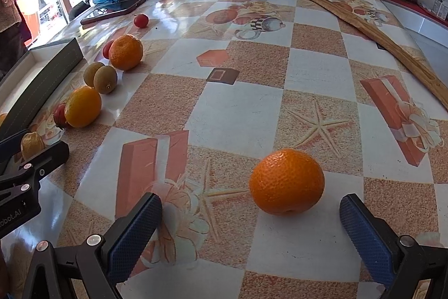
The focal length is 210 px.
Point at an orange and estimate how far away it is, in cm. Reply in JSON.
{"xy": [287, 183], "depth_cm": 8.8}
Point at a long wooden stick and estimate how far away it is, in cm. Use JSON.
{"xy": [428, 78], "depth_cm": 16.2}
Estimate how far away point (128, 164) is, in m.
0.127
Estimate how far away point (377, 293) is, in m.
0.076
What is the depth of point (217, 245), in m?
0.099
